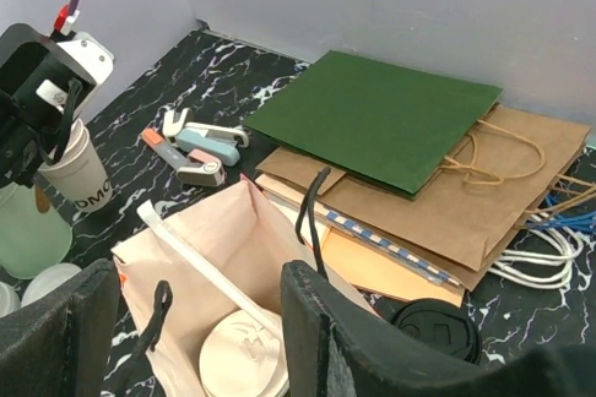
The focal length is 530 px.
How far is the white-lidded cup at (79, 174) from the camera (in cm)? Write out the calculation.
True span ≈ 7.3 cm
Edges: (62, 194), (97, 155)
Span in pixels = √((97 − 62)² + (194 − 155)²) = 52 px
Depth = focal length × true span ÷ span in pixels = 530 × 7.3 ÷ 52 = 74.4 cm
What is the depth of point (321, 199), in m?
0.641
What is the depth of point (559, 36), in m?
0.584
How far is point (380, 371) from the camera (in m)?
0.069
